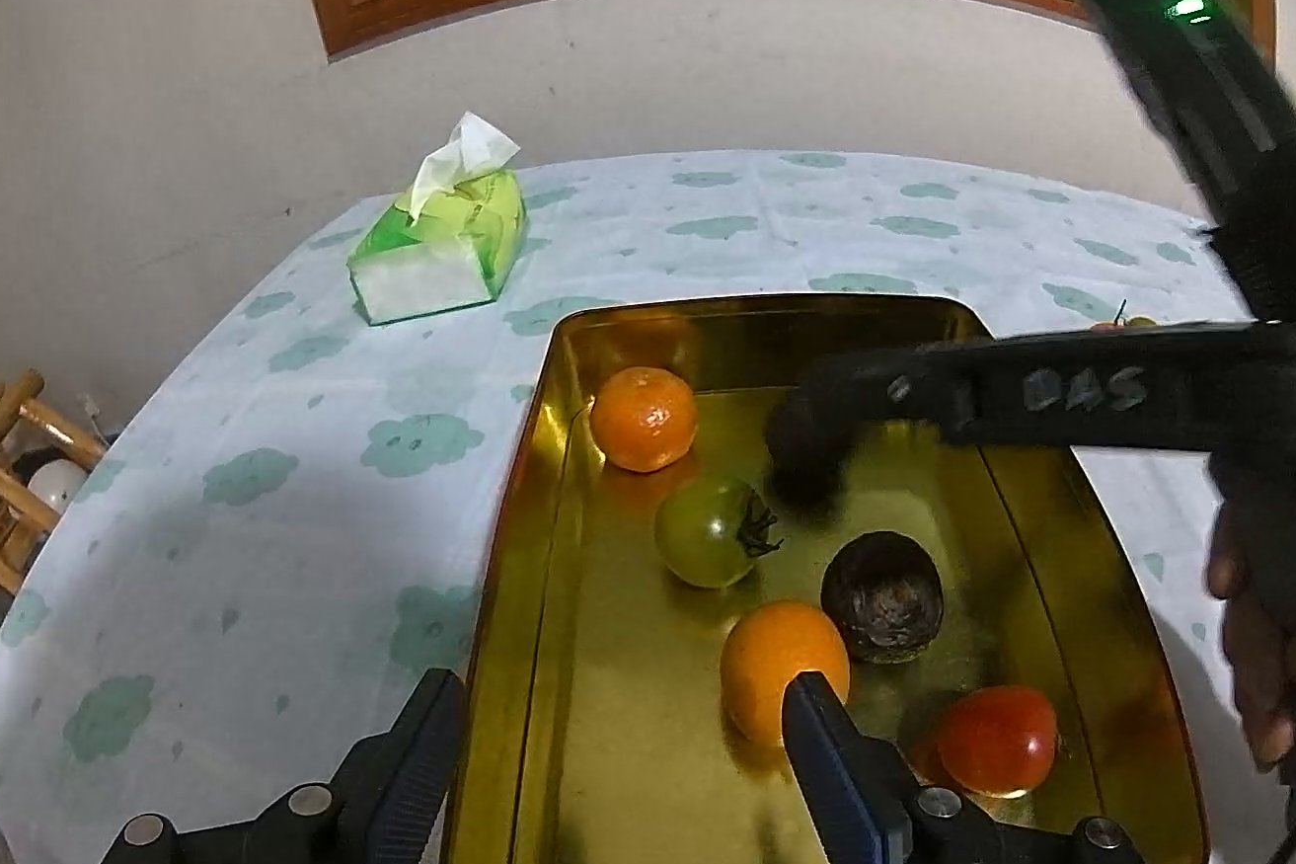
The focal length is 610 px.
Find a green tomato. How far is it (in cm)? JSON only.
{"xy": [706, 534], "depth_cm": 18.2}
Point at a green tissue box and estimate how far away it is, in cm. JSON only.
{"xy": [442, 260], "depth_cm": 34.1}
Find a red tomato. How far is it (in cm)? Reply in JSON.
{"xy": [997, 739], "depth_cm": 12.7}
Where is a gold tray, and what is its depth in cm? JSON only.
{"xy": [521, 643], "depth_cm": 17.2}
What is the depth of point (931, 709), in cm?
15.9
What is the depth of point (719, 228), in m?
0.40
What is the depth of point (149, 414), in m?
0.36
